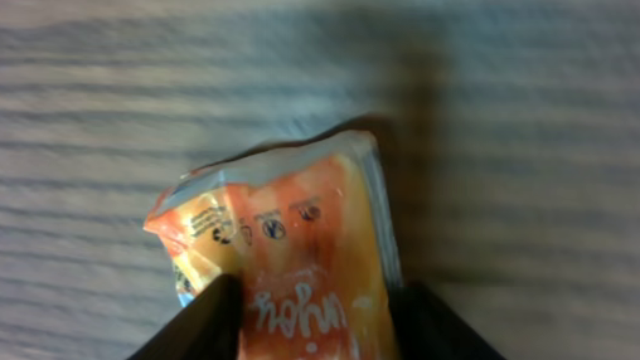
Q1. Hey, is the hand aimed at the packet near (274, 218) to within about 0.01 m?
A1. no

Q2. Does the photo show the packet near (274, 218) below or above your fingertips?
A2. above

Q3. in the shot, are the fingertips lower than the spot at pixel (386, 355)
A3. no

